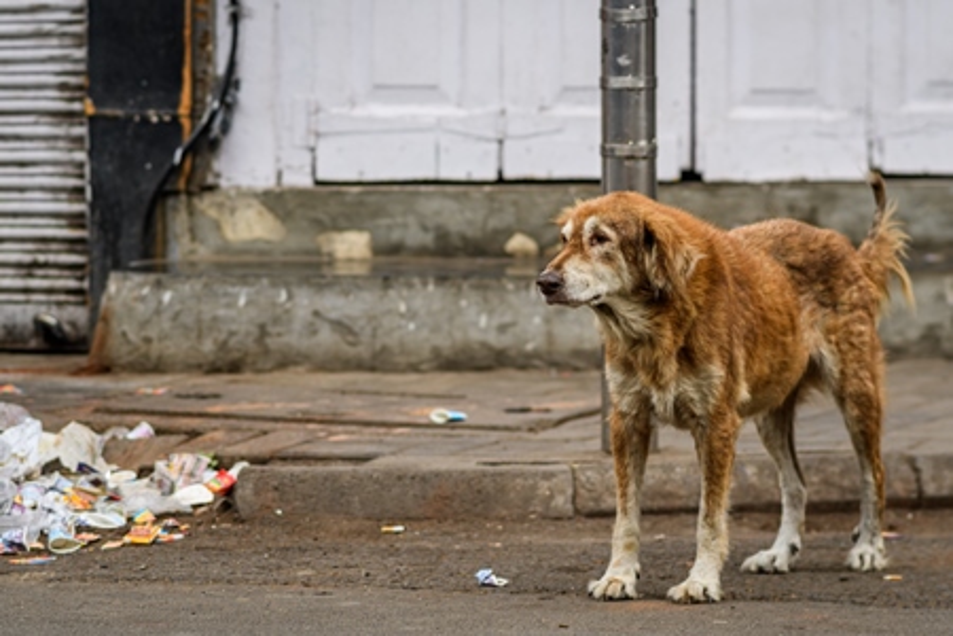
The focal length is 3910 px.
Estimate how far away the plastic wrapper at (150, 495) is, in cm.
1510.9
